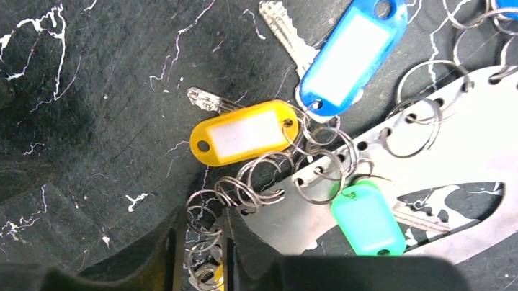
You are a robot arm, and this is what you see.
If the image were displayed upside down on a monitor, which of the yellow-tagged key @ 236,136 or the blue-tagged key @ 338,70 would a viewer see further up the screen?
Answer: The yellow-tagged key
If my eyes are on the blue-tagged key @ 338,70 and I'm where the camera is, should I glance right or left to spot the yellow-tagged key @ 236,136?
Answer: Left
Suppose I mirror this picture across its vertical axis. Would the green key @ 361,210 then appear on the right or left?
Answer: Left
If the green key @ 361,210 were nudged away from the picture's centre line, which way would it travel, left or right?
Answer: Right
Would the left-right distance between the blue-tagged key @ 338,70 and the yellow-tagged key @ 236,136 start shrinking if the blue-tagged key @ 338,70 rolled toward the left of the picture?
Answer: Yes
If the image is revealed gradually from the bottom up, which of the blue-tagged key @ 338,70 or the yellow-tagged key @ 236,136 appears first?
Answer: The yellow-tagged key
